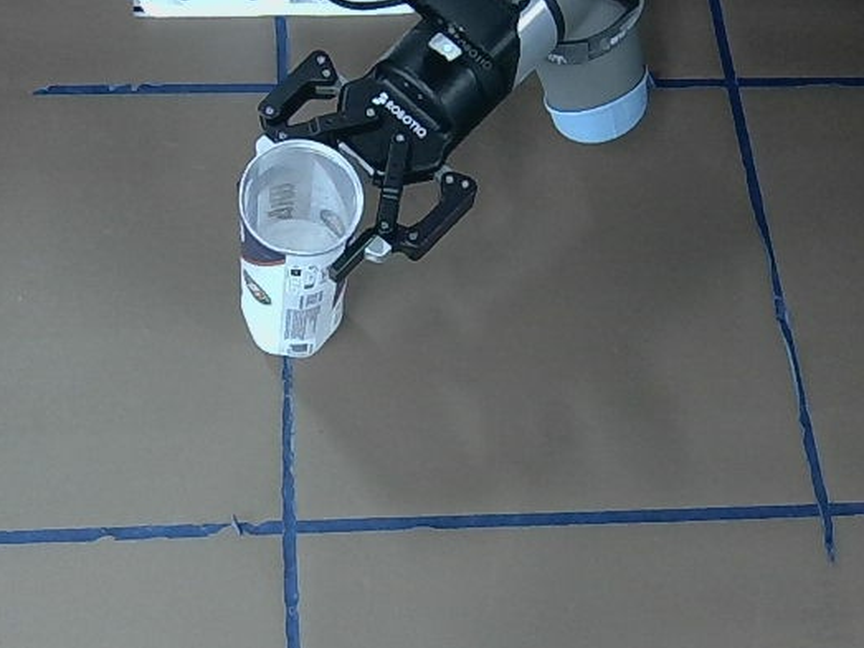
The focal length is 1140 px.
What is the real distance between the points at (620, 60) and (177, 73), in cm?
39.6
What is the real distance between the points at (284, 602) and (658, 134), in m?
0.521
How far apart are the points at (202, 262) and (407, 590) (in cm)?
31.4
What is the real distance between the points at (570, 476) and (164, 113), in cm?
46.1
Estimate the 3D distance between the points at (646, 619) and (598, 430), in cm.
14.8
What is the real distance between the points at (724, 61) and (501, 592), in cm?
53.6
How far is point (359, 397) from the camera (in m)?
0.881
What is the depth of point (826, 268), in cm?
94.8
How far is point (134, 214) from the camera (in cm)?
93.6
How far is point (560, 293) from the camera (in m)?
0.924
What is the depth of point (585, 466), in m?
0.868
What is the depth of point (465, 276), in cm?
92.7
